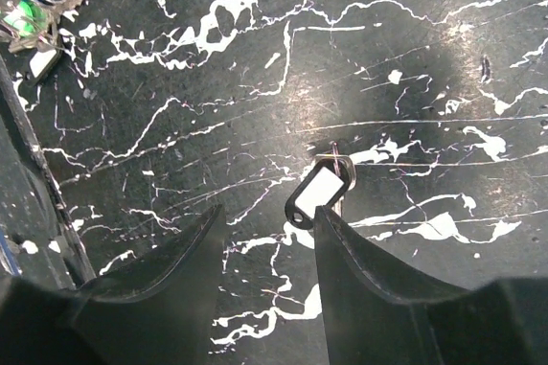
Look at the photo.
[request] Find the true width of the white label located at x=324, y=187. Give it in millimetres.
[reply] 14 millimetres.
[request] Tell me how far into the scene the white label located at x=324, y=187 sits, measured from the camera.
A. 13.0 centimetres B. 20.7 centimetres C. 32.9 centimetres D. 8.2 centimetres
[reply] B.
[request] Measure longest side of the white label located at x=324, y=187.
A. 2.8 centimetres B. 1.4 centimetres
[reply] A.
